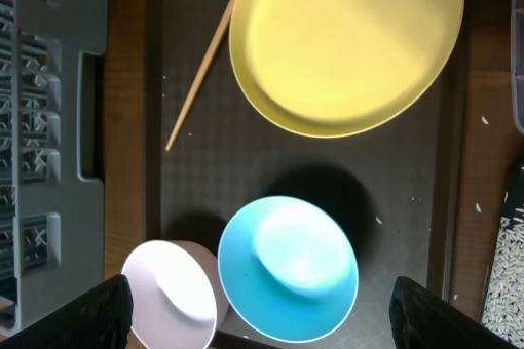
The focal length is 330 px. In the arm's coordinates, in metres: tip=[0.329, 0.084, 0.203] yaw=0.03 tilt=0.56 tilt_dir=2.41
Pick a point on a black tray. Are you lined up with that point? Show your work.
Black tray: at (366, 175)
Where the gripper would land: (360, 213)
Gap right in the image ≈ 0.004 m
Gap up in the image ≈ 0.032 m
Image right, in the arm's axes = (cos(yaw), sin(yaw)) = (cos(0.03), sin(0.03)) = (1.000, 0.030)
Image up, in the arm's axes = (-sin(yaw), cos(yaw)) = (-0.030, 1.000)
Move = gap right · image right + gap up · image up = 0.004 · (1.000, 0.030) + 0.032 · (-0.030, 1.000) = (0.003, 0.032) m
New position = tip + move = (0.329, 0.084) + (0.003, 0.032) = (0.332, 0.116) m
Distance to move = √(0.003² + 0.032²) = 0.032 m
Lined up (within 0.02 m)? 0.032 ≥ 0.02, so no
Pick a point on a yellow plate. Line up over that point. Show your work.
Yellow plate: at (338, 60)
Where the gripper would land: (360, 213)
Gap right in the image ≈ -0.020 m
Gap up in the image ≈ 0.130 m
Image right, in the arm's axes = (cos(yaw), sin(yaw)) = (cos(0.03), sin(0.03)) = (1.000, 0.030)
Image up, in the arm's axes = (-sin(yaw), cos(yaw)) = (-0.030, 1.000)
Move = gap right · image right + gap up · image up = -0.020 · (1.000, 0.030) + 0.130 · (-0.030, 1.000) = (-0.024, 0.129) m
New position = tip + move = (0.329, 0.084) + (-0.024, 0.129) = (0.305, 0.213) m
Distance to move = √((-0.024)² + 0.129²) = 0.131 m
Already lined up (within 0.02 m)? 0.131 ≥ 0.02, so no
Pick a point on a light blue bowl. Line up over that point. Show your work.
Light blue bowl: at (288, 267)
Where the gripper would land: (360, 213)
Gap right in the image ≈ -0.065 m
Gap up in the image ≈ -0.056 m
Image right, in the arm's axes = (cos(yaw), sin(yaw)) = (cos(0.03), sin(0.03)) = (1.000, 0.030)
Image up, in the arm's axes = (-sin(yaw), cos(yaw)) = (-0.030, 1.000)
Move = gap right · image right + gap up · image up = -0.065 · (1.000, 0.030) + (-0.056) · (-0.030, 1.000) = (-0.063, -0.058) m
New position = tip + move = (0.329, 0.084) + (-0.063, -0.058) = (0.266, 0.026) m
Distance to move = √((-0.063)² + (-0.058)²) = 0.086 m
Already lined up (within 0.02 m)? 0.086 ≥ 0.02, so no
